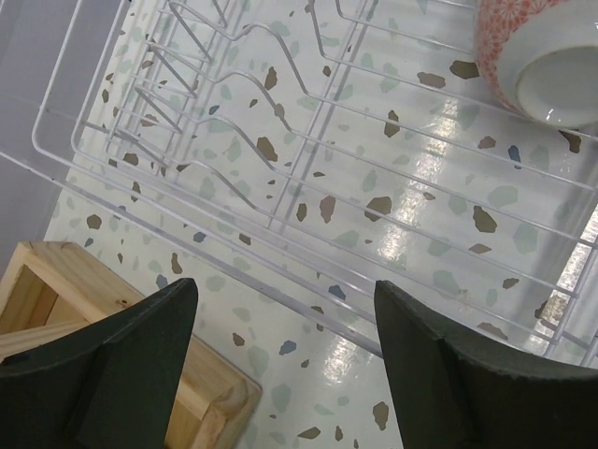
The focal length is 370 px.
1. How far forward until the jaws are level with the wooden tray at <57, 290>?
76mm.
2. Tell me whether the wooden tray at <57, 290> is left or right of the end effector.
Left.
